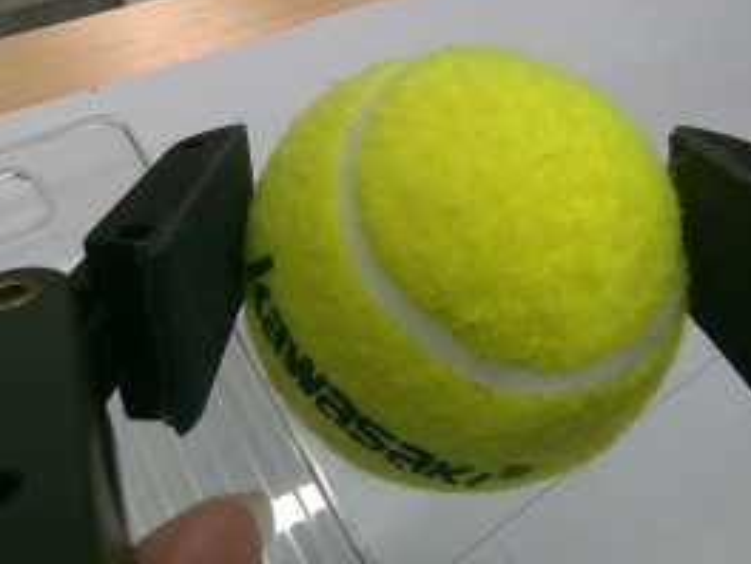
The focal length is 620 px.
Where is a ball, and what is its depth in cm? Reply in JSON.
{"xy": [485, 235], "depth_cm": 7.7}
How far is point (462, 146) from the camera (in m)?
0.081
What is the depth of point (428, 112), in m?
0.085
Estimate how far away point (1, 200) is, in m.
0.289
